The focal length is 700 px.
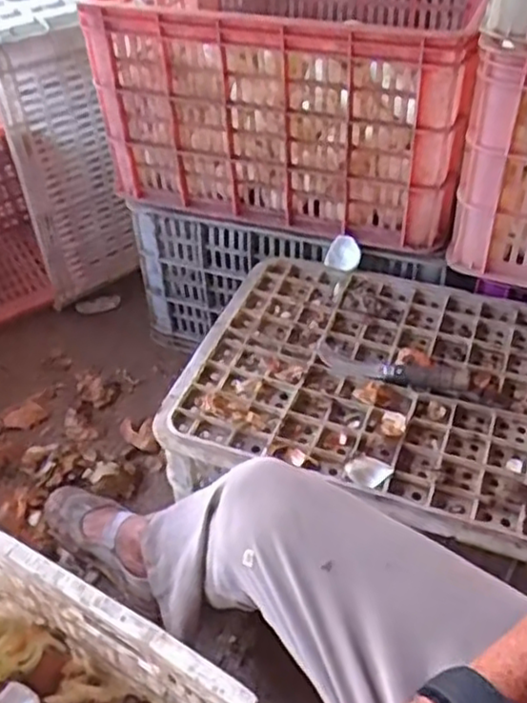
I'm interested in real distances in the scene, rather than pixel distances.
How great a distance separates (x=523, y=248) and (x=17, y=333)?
3.010 feet

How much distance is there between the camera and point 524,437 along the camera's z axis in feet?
2.388

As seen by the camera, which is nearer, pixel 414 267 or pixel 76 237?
pixel 414 267

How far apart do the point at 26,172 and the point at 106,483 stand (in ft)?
1.711

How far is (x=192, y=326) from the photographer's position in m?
1.204

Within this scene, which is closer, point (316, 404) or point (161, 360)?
point (316, 404)

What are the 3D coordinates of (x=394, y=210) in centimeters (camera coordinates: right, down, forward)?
(17.3, -18.6, 91.2)

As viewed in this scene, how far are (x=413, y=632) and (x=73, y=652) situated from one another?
0.385 metres

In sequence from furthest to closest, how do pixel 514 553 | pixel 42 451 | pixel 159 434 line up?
pixel 42 451 > pixel 159 434 > pixel 514 553

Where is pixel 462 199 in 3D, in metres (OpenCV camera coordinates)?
(0.244, -0.186, 0.842)

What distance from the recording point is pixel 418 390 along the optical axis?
2.560 ft

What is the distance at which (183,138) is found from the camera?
96.5 cm

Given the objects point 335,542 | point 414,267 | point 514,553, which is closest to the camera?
point 335,542

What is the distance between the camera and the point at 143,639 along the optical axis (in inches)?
22.83

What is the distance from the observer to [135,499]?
101.8cm

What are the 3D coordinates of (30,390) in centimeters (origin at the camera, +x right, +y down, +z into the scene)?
(-39.4, 6.5, 118.4)

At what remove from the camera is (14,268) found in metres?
1.438

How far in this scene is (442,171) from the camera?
2.802 ft

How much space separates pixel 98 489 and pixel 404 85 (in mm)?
681

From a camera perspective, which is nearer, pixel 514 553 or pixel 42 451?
pixel 514 553

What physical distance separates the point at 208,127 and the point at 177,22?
5.47 inches

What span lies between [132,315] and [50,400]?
25.4 centimetres

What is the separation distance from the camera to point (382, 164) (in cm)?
87.3
